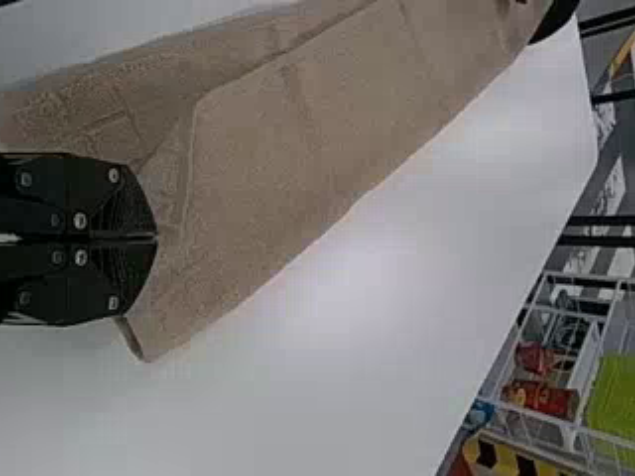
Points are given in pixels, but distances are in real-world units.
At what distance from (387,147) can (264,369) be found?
0.256 meters

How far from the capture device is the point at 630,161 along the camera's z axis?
4423 millimetres

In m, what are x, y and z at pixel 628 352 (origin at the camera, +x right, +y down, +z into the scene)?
(1.347, 0.496, 1.912)

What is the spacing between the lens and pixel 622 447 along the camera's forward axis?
1383mm

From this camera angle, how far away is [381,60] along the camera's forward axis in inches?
17.65

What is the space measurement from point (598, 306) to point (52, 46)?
3011 millimetres

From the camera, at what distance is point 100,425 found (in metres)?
0.280

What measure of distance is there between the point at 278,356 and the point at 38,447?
0.184 m

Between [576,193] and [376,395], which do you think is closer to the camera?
[376,395]

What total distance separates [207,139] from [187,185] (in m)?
0.039

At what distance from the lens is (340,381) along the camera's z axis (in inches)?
16.82

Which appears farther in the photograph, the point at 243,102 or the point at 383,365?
the point at 383,365

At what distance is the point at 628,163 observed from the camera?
4.385 meters

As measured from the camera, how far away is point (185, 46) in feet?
1.044

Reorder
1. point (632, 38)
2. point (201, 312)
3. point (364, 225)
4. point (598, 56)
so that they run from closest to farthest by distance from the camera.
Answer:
point (201, 312) < point (364, 225) < point (598, 56) < point (632, 38)

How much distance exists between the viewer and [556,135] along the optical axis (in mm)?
793

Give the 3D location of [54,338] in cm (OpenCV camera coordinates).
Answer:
(-16.5, 6.3, 26.2)

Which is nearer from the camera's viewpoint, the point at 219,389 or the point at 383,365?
the point at 219,389

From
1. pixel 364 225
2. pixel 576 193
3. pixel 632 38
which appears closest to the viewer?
pixel 364 225

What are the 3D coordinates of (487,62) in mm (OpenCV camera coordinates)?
(229, -238, 588)

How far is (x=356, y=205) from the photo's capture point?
44.3 centimetres

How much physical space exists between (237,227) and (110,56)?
0.151 m

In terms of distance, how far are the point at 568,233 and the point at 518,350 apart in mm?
1830
